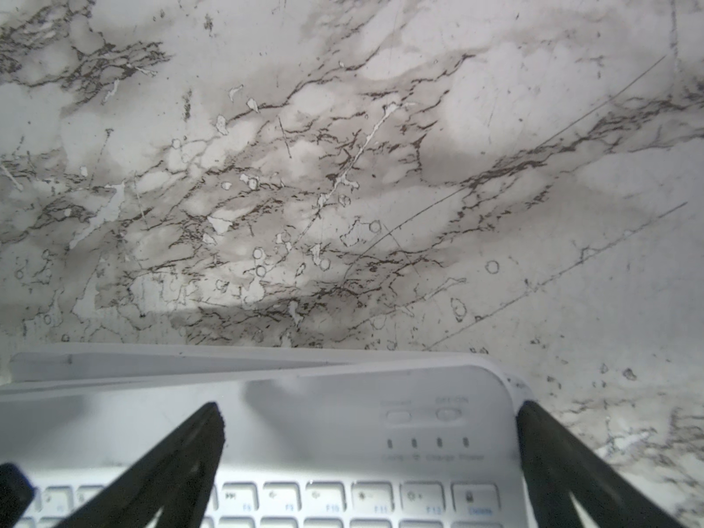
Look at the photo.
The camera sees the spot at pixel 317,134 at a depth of 147 mm.
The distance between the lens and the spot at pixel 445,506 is 88 mm.
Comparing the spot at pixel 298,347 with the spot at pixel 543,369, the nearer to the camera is the spot at pixel 543,369.
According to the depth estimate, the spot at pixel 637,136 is 114 mm from the camera.
